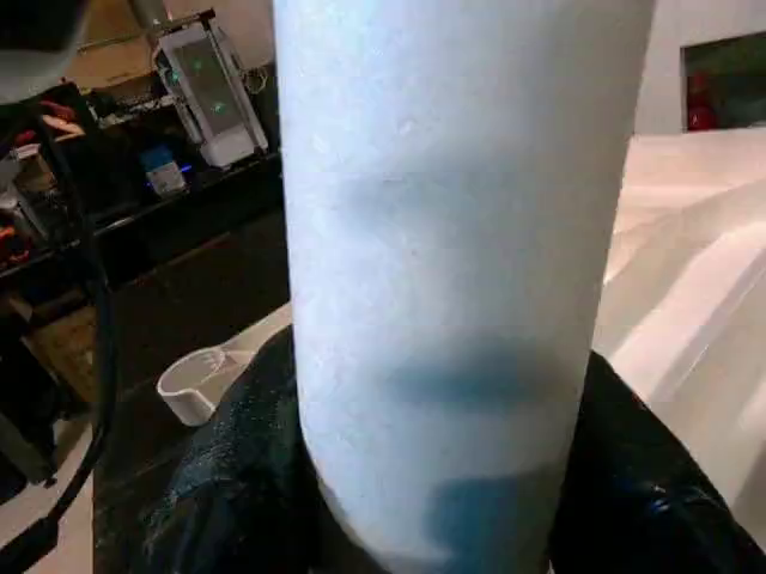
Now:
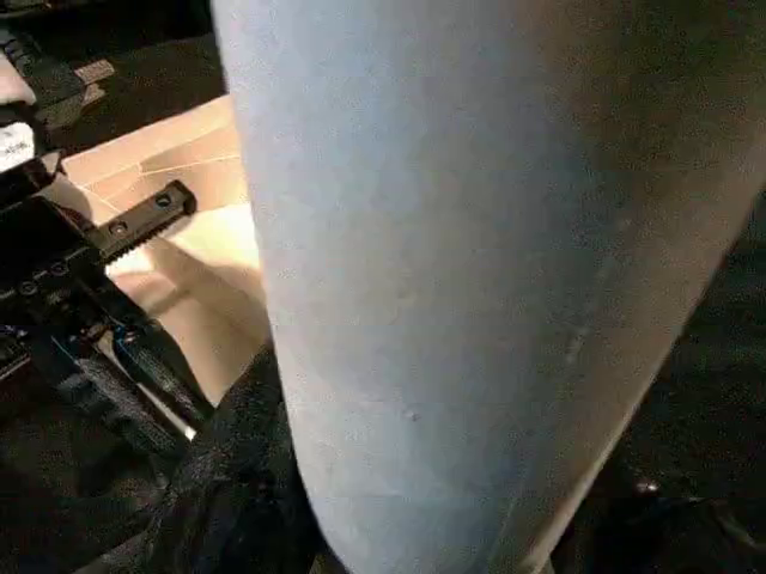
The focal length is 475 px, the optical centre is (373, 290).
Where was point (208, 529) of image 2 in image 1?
on the gripper
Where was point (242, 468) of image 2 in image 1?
on the gripper
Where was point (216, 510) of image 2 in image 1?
on the gripper
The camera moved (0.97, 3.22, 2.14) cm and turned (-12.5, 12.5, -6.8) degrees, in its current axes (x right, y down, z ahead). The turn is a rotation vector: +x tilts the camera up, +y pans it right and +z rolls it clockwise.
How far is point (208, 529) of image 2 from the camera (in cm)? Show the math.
Match in image 1: it moves with the camera, so can't triangulate
Estimated depth ≈ 6.0 cm
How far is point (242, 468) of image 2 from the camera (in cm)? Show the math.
Match in image 1: it moves with the camera, so can't triangulate
Estimated depth ≈ 6.7 cm
